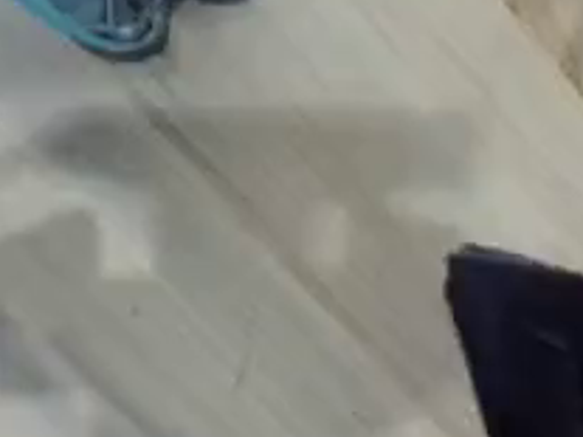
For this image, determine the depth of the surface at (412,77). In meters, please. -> roughly 0.418 m
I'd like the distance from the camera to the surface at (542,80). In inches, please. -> roughly 16.9 in
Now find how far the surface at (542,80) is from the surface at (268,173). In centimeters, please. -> roughly 11.8 cm
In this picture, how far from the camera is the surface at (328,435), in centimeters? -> roughly 43.2 cm
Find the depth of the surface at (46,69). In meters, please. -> roughly 0.389 m
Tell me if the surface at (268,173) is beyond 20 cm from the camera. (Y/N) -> Y
